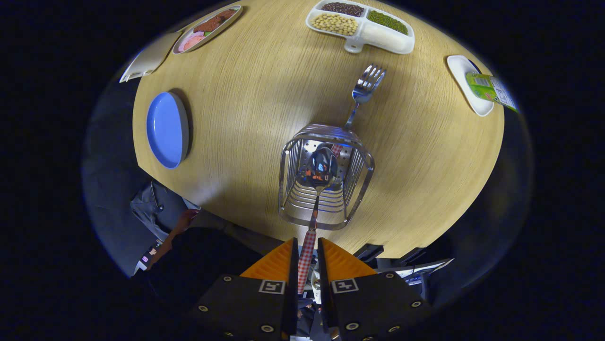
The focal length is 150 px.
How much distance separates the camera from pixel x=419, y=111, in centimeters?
15.5 centimeters

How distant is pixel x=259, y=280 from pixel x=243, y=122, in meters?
0.236 meters

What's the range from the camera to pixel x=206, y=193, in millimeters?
334 millimeters

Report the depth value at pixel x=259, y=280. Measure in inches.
2.6 inches

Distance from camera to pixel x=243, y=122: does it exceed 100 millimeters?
yes

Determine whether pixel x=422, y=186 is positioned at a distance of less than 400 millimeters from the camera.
yes

